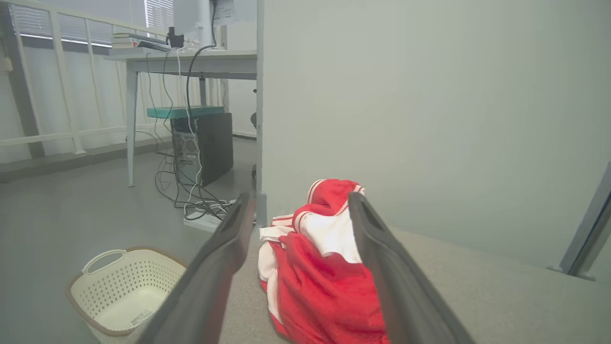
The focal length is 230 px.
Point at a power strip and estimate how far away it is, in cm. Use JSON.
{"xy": [206, 223], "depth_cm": 105.4}
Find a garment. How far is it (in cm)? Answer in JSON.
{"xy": [317, 280], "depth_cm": 23.8}
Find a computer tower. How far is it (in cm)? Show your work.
Location: (211, 125)
Endpoints: (201, 116), (206, 184)
Apparent size = sqrt((206 - 201)^2 + (184 - 116)^2) = 68 px
Actual size ≈ 44.1 cm
Distance = focal length * actual size / apparent size = 230 * 44.1 / 68 = 149.2 cm
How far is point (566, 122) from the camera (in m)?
0.511
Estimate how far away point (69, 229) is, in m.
0.995
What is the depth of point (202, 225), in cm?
105.4
